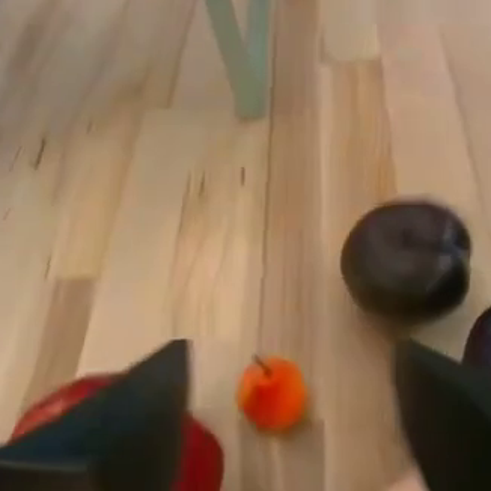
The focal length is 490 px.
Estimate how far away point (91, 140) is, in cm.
36.3
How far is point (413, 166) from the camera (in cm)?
28.9
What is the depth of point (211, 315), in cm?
26.2
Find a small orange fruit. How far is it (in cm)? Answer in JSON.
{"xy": [271, 393], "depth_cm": 20.7}
